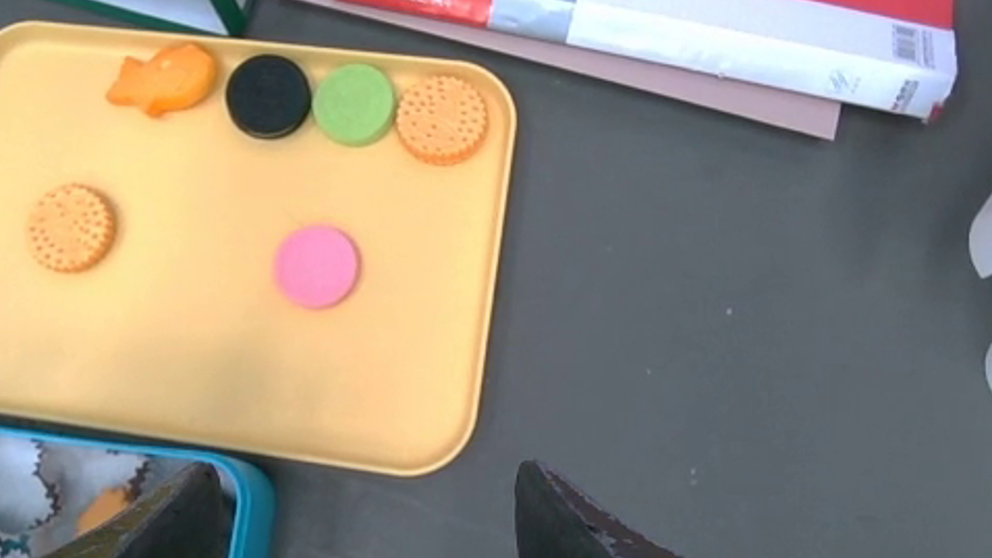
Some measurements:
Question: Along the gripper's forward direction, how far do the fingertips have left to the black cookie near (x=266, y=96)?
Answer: 316 mm

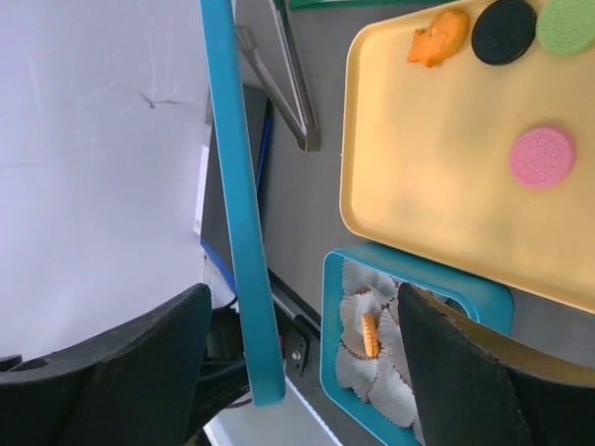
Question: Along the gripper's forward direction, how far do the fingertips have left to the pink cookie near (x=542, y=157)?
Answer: 145 mm

